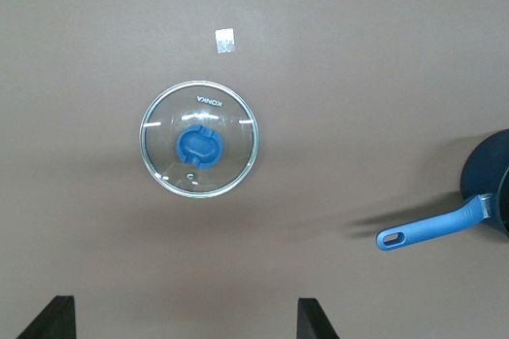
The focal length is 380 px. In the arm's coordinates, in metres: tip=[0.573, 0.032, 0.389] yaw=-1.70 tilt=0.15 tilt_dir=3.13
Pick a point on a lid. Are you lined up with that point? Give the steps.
Lid: at (199, 131)
Spot straight below the gripper: (199, 148)
Offset right in the picture ~ 0.001 m
Offset up in the picture ~ 0.021 m
Picture right, in the arm's axes = (cos(yaw), sin(yaw)) = (cos(-1.70), sin(-1.70)) = (-0.129, -0.992)
Picture up, in the arm's axes = (-sin(yaw), cos(yaw)) = (0.992, -0.129)
Move = offset right * picture right + offset up * picture up = 0.001 * (-0.129, -0.992) + 0.021 * (0.992, -0.129) = (0.021, -0.004) m
New position = tip + move = (0.573, 0.032) + (0.021, -0.004) = (0.594, 0.028) m
Distance to move = sqrt(0.021**2 + (-0.004)**2) = 0.021 m
Lined up (within 0.02 m)? 0.021 >= 0.02, so no
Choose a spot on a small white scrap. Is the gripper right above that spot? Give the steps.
Small white scrap: at (224, 36)
Spot straight below the gripper: (199, 148)
Offset right in the picture ~ 0.038 m
Offset up in the picture ~ 0.147 m
Picture right, in the arm's axes = (cos(yaw), sin(yaw)) = (cos(-1.70), sin(-1.70)) = (-0.129, -0.992)
Picture up, in the arm's axes = (-sin(yaw), cos(yaw)) = (0.992, -0.129)
Move = offset right * picture right + offset up * picture up = 0.038 * (-0.129, -0.992) + 0.147 * (0.992, -0.129) = (0.141, -0.057) m
New position = tip + move = (0.573, 0.032) + (0.141, -0.057) = (0.714, -0.025) m
Distance to move = sqrt(0.141**2 + (-0.057)**2) = 0.152 m
Lined up (within 0.02 m)? 0.152 >= 0.02, so no
